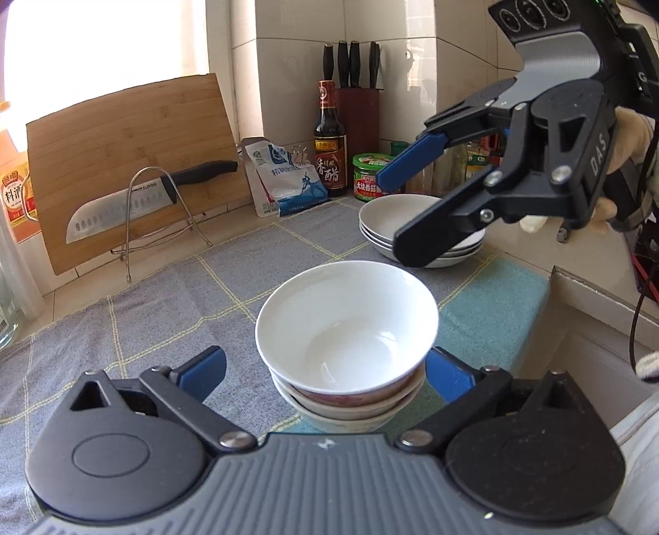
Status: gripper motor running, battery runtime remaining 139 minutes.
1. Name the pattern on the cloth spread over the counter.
Checks made of thin pale lines
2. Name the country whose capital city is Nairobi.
Nairobi is the capital of Kenya.
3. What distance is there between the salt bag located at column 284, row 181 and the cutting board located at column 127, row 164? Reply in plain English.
The estimated distance from the cutting board located at column 127, row 164 to the salt bag located at column 284, row 181 is 0.287 metres.
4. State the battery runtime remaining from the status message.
139 minutes
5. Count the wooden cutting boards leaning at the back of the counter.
There is one wooden cutting board.
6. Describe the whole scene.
A kitchen counter beside a sink is covered with a cloth, with white bowls stacked in two groups on it. A wooden cutting board, a large knife, a dark bottle, a white and blue bag and a knife block stand along the back. Black grippers with blue tips reach in from the bottom and the upper right.
